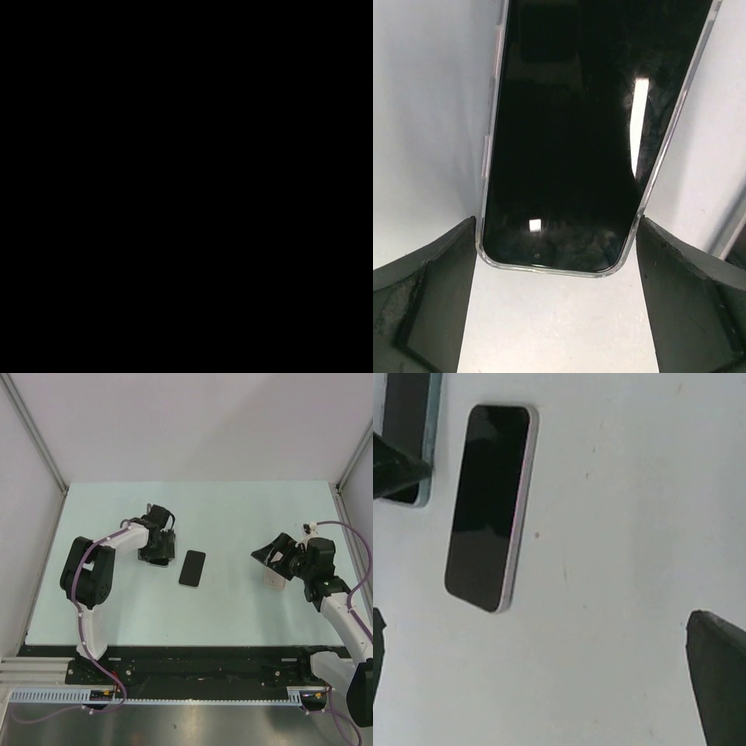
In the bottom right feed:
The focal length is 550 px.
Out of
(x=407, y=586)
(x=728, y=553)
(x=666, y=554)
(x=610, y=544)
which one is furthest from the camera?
(x=407, y=586)

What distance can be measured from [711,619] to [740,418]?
0.162m

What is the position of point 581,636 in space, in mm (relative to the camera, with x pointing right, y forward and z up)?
(13, 338, -47)

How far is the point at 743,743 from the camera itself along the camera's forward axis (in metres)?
0.109

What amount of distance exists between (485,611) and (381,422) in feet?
0.742

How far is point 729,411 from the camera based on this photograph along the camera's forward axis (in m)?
0.269

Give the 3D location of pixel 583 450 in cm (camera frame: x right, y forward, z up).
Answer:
(1.5, 33.5, 6.6)

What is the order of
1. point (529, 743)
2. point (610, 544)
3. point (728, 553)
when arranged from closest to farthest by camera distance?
point (728, 553), point (610, 544), point (529, 743)

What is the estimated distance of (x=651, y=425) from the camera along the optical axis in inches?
11.84

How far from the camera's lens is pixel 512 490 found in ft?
1.223

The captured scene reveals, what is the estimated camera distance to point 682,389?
28.7 cm

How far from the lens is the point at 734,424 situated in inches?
10.52

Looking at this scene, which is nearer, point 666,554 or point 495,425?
point 666,554

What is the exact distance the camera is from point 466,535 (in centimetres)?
41.0

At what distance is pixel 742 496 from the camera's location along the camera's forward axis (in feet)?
0.868

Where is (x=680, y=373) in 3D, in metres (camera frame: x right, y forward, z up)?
(0.063, 0.288, 0.097)

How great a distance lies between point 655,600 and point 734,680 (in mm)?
187

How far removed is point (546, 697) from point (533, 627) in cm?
4.7

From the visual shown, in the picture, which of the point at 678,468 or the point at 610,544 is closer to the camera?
the point at 678,468

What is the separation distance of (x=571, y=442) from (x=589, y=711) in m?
0.166

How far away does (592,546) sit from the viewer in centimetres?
33.1

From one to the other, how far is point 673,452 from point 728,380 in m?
0.044
